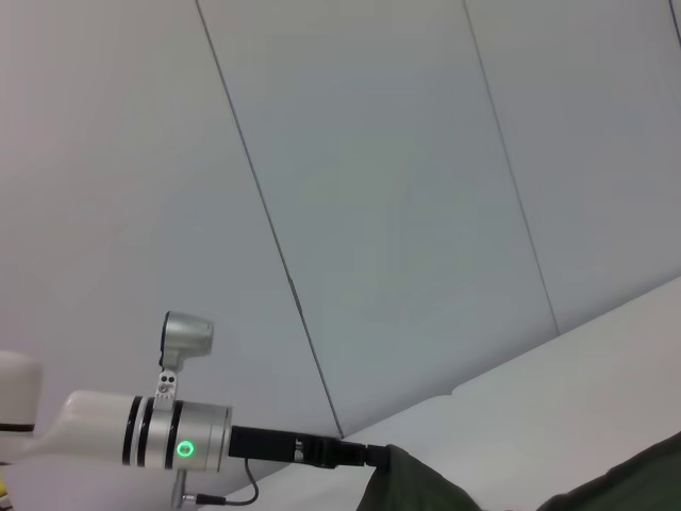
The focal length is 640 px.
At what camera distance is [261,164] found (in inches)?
33.46

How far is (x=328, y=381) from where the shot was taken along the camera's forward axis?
89.2 centimetres

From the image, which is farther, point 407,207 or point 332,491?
point 407,207

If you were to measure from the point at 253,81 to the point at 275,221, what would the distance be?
0.605ft

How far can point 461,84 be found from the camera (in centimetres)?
95.6

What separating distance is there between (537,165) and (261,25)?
1.536ft

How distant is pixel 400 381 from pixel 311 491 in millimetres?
232

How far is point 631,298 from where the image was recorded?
42.47 inches

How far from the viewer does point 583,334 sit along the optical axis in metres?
0.969

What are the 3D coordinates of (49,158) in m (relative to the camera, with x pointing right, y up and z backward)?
(-0.346, 0.117, -0.758)

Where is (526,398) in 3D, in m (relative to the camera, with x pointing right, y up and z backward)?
(0.224, -0.176, -0.811)

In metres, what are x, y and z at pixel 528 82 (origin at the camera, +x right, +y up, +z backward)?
(0.279, 0.270, -0.997)

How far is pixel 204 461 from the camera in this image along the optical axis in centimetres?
51.5

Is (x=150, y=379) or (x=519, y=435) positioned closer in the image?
(x=519, y=435)

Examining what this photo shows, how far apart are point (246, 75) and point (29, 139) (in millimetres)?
272

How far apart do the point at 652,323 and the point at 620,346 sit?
0.085 m

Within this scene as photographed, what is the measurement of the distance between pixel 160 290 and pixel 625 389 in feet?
1.855

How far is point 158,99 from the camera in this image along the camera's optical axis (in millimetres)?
800

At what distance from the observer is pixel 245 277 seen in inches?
33.27

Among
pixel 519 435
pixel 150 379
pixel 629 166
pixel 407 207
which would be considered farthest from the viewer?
pixel 629 166

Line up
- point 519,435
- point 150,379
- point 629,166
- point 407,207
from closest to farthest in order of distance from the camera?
point 519,435 → point 150,379 → point 407,207 → point 629,166

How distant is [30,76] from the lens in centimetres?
74.9
